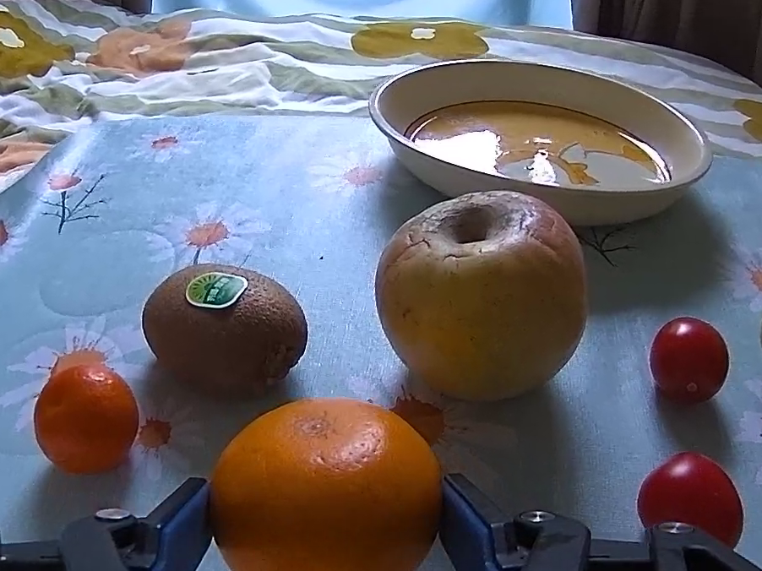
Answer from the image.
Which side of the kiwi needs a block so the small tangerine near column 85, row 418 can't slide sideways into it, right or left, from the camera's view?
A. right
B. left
B.

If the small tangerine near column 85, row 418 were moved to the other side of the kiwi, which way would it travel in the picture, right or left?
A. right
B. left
A.

